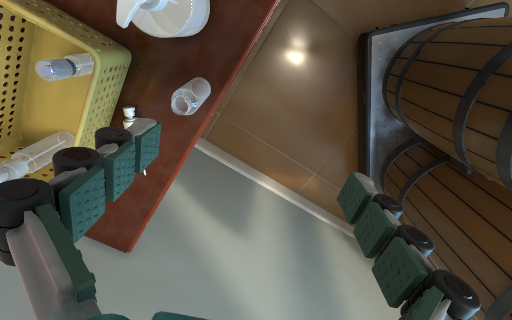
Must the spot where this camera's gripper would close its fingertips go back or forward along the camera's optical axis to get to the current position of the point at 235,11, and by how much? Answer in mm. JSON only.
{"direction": "forward", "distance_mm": 197}

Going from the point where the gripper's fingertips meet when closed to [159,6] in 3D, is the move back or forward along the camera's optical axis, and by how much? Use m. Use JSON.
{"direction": "forward", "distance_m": 0.094}

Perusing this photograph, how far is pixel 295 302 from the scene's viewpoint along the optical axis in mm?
777

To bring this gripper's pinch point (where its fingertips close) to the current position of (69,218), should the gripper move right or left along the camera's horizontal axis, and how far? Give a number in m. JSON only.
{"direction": "left", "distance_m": 0.060}

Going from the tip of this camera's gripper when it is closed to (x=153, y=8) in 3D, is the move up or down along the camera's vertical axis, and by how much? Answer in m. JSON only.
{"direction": "up", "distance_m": 0.152}

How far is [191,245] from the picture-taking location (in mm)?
714

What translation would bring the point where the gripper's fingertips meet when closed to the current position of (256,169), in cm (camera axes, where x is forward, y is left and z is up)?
(116.8, -0.3, -5.0)

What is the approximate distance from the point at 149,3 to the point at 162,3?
0.013 m

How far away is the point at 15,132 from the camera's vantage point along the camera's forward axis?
0.428 m

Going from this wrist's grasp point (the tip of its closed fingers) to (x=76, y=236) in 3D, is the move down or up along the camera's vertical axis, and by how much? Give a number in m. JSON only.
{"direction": "down", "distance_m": 0.025}

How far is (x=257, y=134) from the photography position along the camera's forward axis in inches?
48.21

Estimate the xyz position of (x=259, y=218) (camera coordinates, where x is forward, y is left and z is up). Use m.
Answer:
(1.015, -0.015, -0.245)

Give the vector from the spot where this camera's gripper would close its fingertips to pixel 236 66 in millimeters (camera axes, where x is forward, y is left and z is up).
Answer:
(231, 30, 149)

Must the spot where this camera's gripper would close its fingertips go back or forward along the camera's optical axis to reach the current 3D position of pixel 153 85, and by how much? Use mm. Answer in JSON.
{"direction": "forward", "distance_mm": 247}

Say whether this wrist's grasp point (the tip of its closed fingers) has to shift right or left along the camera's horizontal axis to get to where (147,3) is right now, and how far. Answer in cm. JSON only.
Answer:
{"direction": "left", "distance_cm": 10.6}

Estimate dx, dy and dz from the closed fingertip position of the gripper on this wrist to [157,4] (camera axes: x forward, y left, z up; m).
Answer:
(0.089, 0.096, 0.155)

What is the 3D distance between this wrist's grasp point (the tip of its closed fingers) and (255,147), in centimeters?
111.0

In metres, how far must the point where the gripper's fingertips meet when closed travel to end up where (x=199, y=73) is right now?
0.289
